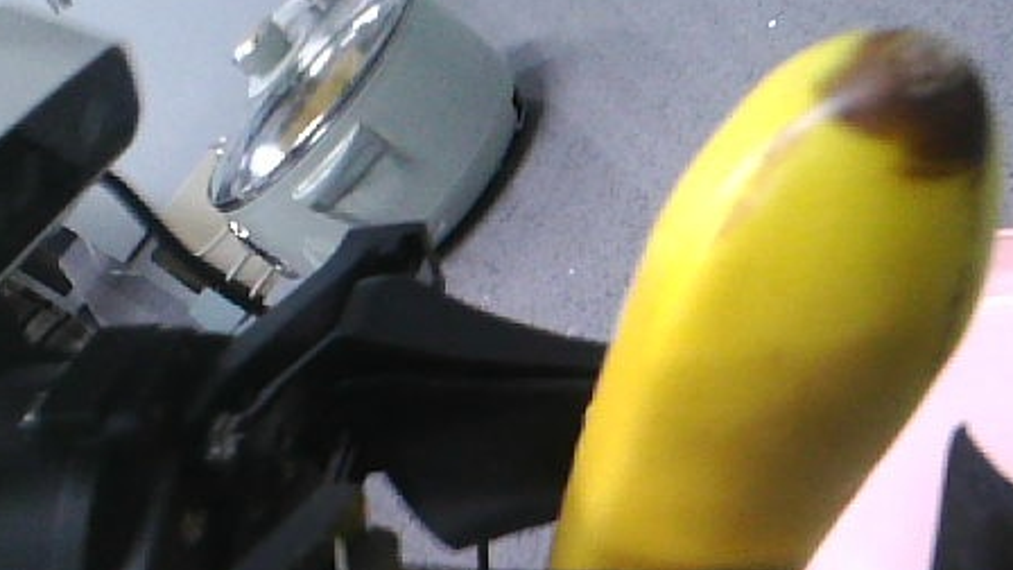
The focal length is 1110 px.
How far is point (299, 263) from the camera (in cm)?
87.0
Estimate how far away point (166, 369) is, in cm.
17.7
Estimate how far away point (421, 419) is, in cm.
20.8
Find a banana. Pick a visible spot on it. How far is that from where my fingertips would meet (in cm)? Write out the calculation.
Where the fingertips would meet: pixel (663, 557), depth ≈ 11.7 cm
Banana: pixel (801, 299), depth ≈ 11.4 cm
Ahead = object depth - fingertip depth = 11.4 - 11.7 = -0.3 cm
Right of the fingertips ≈ 1.4 cm
Down from the fingertips ≈ -2.7 cm
Straight-line distance = √(ahead² + right² + down²) = √((-0.3)² + 1.4² + (-2.7)²) = 3.1 cm
